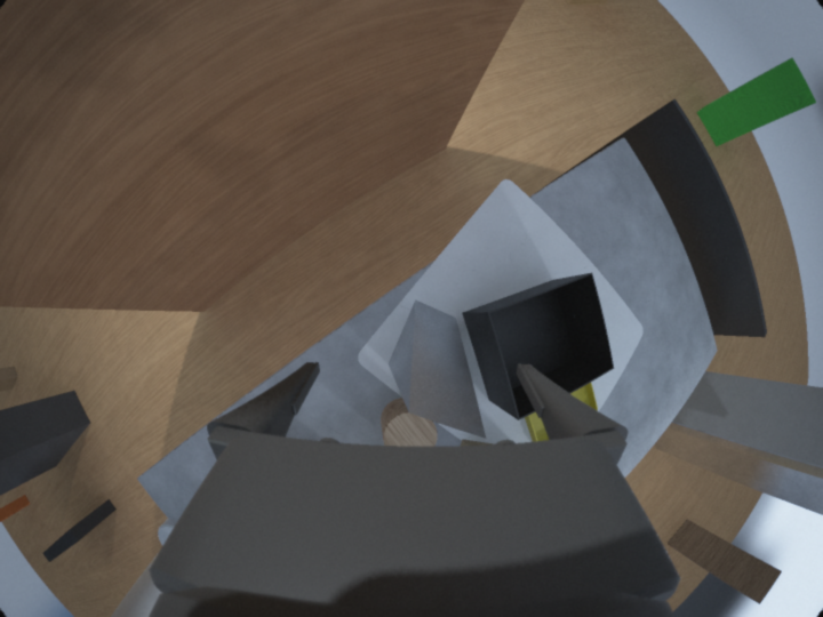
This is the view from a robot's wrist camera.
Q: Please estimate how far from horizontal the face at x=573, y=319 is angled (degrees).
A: 90
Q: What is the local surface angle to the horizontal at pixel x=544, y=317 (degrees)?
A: 0
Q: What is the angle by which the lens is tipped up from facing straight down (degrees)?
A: 8
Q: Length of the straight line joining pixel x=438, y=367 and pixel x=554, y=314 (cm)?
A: 24.7
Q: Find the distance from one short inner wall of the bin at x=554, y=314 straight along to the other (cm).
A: 14.5
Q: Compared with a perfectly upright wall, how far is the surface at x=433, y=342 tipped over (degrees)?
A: 23
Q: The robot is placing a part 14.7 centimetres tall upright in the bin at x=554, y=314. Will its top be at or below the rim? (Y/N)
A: N
